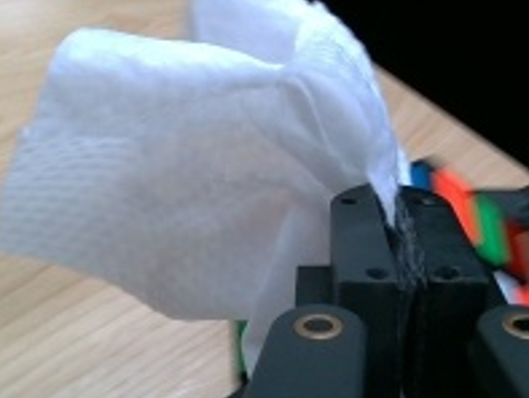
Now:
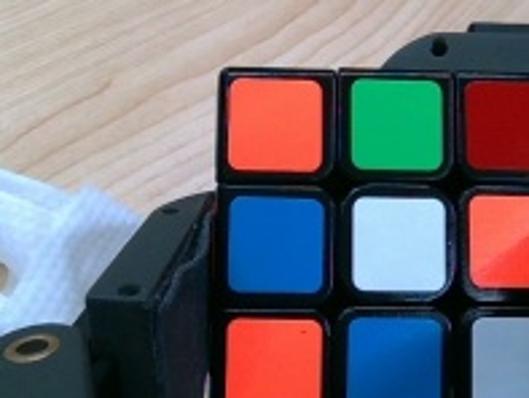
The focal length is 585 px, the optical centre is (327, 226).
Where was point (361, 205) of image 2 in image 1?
hidden
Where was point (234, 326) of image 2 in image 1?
out of view
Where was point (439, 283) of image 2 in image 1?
hidden
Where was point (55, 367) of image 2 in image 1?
on the gripper
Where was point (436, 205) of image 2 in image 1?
hidden
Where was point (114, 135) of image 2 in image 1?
hidden
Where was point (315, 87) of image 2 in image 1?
hidden
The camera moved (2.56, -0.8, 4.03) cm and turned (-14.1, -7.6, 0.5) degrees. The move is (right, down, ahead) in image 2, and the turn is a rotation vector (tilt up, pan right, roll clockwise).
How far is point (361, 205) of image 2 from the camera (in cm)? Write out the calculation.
In image 1: hidden, so can't triangulate
Depth by eye ~ 9.2 cm
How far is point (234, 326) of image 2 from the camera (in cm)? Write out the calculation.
In image 1: out of view, so can't triangulate
Depth by eye ~ 9.0 cm
